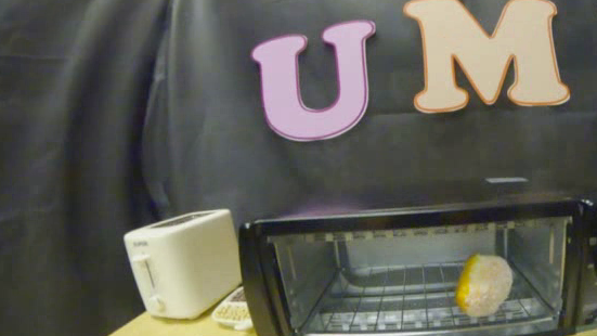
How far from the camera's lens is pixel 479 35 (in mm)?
656

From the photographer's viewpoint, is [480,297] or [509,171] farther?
[509,171]

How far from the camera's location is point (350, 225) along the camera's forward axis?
25.1 cm

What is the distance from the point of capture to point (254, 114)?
0.847 m

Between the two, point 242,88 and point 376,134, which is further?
point 242,88

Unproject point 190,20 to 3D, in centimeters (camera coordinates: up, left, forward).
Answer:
(48.9, 36.1, 92.7)

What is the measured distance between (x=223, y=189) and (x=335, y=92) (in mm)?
376

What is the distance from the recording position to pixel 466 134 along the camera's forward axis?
0.677 metres

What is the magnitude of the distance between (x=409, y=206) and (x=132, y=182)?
87.1cm

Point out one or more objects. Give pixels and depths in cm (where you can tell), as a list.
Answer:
- wire rack [386,307]
- white pop-up toaster [181,260]: 53.4 cm
- round yellowish bun [483,284]: 24.5 cm

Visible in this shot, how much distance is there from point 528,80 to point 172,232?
75.8 centimetres

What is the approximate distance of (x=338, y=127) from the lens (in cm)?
77.4

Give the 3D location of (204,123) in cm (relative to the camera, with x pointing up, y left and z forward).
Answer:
(13.5, 25.1, 89.6)

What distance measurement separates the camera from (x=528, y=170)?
63.4 centimetres

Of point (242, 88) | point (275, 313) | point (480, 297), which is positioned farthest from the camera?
point (242, 88)

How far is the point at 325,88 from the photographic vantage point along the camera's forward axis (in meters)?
0.783

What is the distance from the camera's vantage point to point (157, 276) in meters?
0.532

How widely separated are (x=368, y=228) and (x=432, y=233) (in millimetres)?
47
